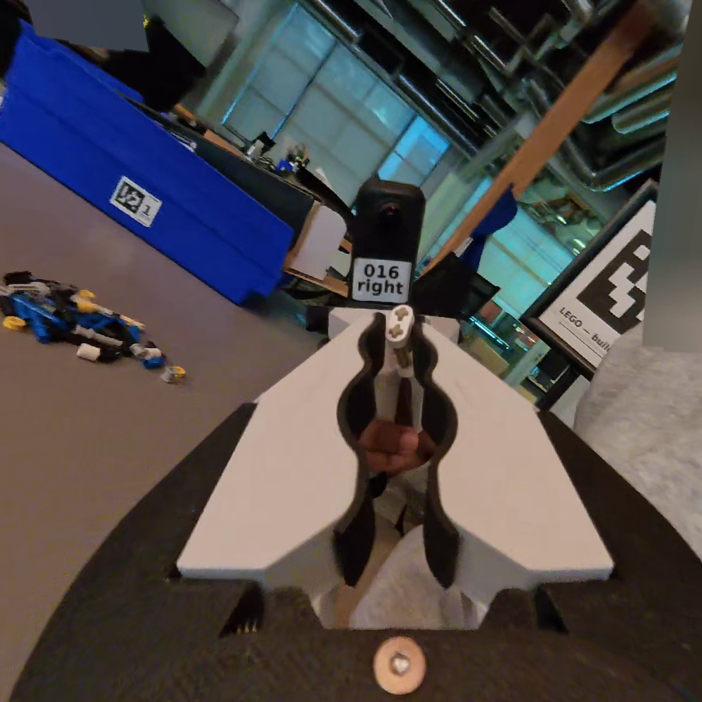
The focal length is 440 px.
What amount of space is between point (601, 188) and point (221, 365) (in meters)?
4.261

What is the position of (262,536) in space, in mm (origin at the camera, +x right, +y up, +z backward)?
(-13, -29, -70)

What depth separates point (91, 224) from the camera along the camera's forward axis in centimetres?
43.1

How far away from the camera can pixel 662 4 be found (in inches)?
82.25

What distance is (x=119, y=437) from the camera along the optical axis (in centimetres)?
22.2

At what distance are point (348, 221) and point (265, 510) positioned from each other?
175.4cm

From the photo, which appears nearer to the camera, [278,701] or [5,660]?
[278,701]

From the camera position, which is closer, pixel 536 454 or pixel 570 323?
pixel 536 454

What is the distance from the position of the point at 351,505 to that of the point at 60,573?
0.432 feet

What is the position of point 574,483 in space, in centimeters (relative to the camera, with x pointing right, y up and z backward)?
(4.0, -2.4, -7.2)

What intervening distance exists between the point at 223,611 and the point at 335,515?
0.066ft

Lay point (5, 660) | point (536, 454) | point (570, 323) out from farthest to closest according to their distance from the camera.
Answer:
point (570, 323), point (5, 660), point (536, 454)

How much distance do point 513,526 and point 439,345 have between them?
58 millimetres

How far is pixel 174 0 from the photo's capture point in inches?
210.31

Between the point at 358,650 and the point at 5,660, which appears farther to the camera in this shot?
the point at 5,660

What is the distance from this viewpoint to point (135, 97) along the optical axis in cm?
62.1

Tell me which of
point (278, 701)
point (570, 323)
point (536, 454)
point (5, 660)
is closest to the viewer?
point (278, 701)

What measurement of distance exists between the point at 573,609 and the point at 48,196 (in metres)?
0.496

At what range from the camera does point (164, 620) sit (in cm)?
6.0

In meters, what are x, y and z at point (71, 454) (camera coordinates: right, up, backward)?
(-0.113, -0.044, -0.197)

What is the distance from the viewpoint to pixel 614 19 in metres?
2.783

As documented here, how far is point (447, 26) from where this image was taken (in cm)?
417.1

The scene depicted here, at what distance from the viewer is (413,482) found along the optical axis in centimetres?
38.5
